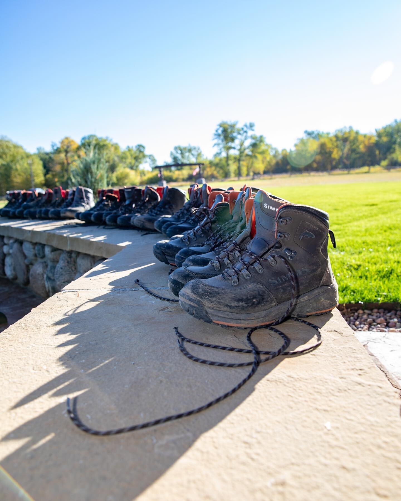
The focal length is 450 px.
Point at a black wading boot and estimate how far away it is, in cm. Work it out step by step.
Position in the image: (270, 271)
Edges: (203, 319), (328, 229)
Size in the image = √((328 − 203)² + (319 − 229)²) = 154 px
Real size ≈ 27.7 cm
Depth = focal length × real size ÷ size in the image = 450 × 27.7 ÷ 154 = 80.9 cm
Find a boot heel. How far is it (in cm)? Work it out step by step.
Position in the image: (317, 301)
Edges: (291, 313), (338, 292)
Size in the image = √((338 − 291)² + (313 − 292)²) = 51 px
Real size ≈ 9.5 cm
Depth = focal length × real size ÷ size in the image = 450 × 9.5 ÷ 51 = 83.8 cm
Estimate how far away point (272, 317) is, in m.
0.80
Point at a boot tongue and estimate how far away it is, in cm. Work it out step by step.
Position in the image: (265, 218)
Edges: (258, 253), (265, 191)
Size in the image = √((265 − 258)² + (253 − 191)²) = 62 px
Real size ≈ 11.7 cm
Depth = focal length × real size ÷ size in the image = 450 × 11.7 ÷ 62 = 84.9 cm
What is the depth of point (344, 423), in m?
0.57
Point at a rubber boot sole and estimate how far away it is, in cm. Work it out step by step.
Position in the image: (267, 316)
Edges: (184, 310), (338, 302)
Size in the image = √((338 − 184)² + (310 − 302)²) = 154 px
Real size ≈ 27.5 cm
Depth = focal length × real size ÷ size in the image = 450 × 27.5 ÷ 154 = 80.4 cm
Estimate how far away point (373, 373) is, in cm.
65.7
